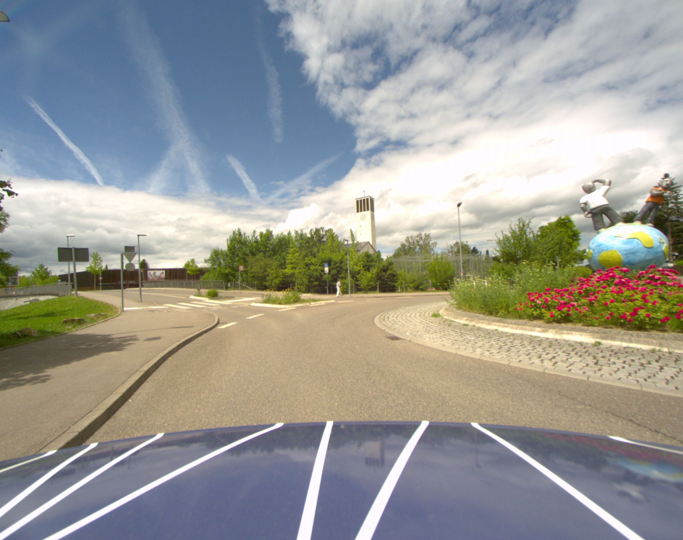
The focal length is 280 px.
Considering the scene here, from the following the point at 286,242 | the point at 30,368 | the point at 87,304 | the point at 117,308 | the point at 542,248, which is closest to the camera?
the point at 30,368

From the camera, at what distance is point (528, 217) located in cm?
2808

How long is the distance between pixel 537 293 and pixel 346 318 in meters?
6.76

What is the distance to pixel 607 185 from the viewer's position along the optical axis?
10081 mm

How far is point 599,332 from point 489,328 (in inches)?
86.9

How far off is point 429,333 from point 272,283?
2638cm

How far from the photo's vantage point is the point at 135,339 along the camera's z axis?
7982 millimetres

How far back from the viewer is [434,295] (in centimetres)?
2364

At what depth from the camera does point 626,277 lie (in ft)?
26.9

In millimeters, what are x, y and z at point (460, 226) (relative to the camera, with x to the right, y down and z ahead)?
(11103, -4039, 27306)

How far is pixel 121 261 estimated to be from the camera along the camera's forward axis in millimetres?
14789

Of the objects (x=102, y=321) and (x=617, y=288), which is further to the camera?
(x=102, y=321)

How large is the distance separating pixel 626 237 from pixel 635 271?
1.07m

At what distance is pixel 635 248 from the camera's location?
29.7 feet

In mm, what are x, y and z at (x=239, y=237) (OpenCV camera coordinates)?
(-15387, -4786, 41667)

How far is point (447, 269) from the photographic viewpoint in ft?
92.4

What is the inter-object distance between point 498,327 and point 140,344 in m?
9.65

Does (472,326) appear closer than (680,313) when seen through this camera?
No

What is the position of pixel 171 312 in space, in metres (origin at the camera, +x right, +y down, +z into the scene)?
(-9.70, 2.44, 15.53)

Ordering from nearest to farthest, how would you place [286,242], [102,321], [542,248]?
1. [102,321]
2. [542,248]
3. [286,242]

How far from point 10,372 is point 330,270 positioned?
78.8 ft

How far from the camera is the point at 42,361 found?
5.82 m

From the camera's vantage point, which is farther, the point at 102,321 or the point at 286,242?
the point at 286,242
